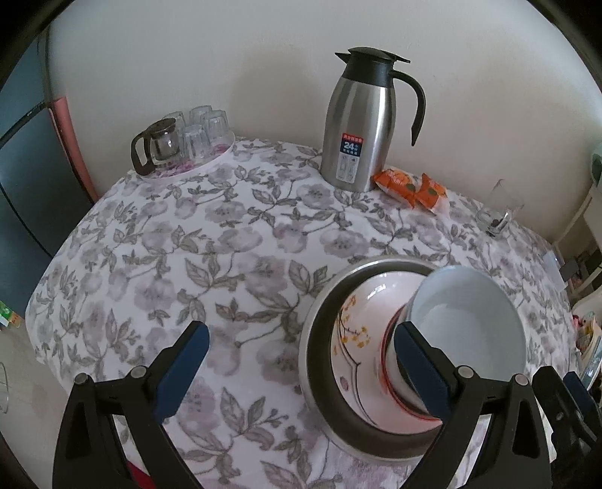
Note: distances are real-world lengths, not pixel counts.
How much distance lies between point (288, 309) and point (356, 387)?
12.9cm

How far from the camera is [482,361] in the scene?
130 mm

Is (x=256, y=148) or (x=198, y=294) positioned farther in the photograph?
(x=256, y=148)

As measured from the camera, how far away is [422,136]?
17.16 inches

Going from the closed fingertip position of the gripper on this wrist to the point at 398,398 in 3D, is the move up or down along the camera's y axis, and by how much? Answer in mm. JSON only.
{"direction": "down", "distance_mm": 68}

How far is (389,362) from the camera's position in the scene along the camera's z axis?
14.9cm

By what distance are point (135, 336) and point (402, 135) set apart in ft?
2.127

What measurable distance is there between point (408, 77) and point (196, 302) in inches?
18.57

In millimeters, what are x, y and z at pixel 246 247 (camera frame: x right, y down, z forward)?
(-80, -16, 336)

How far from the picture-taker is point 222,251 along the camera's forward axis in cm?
32.9

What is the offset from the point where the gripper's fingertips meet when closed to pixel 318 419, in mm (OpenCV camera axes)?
(16, 101, 30)

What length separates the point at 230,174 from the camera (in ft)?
1.478

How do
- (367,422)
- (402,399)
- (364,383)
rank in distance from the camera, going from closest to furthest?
(402,399) < (367,422) < (364,383)

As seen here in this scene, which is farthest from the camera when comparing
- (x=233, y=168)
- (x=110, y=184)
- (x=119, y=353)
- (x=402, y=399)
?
(x=110, y=184)

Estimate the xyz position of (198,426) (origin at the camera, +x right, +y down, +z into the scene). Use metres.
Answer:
(-0.115, 0.190, 0.190)

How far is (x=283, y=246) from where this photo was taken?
0.340 m

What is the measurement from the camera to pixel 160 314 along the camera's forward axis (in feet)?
0.874

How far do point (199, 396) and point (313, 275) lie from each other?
0.217m

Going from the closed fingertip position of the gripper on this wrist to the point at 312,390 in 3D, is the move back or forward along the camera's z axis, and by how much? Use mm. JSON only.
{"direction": "forward", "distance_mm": 45}

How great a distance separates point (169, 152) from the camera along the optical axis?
449 millimetres

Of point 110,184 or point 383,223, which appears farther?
point 110,184

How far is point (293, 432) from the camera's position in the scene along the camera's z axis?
0.198 m

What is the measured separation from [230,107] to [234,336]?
0.574 meters

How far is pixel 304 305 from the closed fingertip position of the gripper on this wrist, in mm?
160

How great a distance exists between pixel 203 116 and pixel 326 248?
446mm

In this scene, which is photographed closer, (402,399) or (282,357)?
(402,399)

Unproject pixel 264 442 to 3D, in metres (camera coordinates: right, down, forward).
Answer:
(-0.039, 0.198, 0.189)
